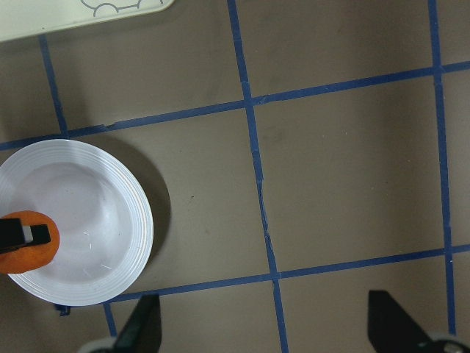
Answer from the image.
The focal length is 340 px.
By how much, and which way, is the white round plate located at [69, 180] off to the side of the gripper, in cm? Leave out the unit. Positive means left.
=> +23.4
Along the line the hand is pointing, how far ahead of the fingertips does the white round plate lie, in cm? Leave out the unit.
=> 29.3
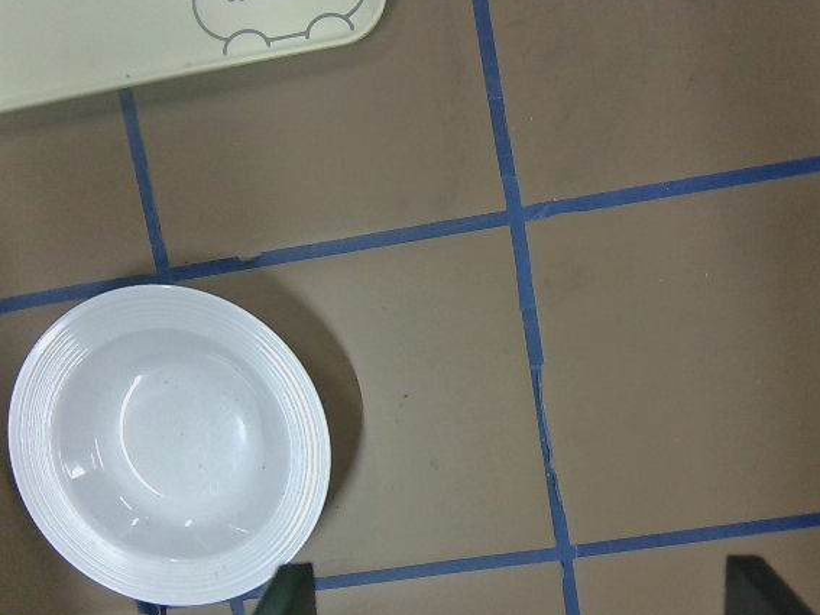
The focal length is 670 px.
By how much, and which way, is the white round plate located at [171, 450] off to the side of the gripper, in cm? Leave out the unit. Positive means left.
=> +22.3
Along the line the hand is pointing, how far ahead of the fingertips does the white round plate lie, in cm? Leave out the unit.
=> 31.4
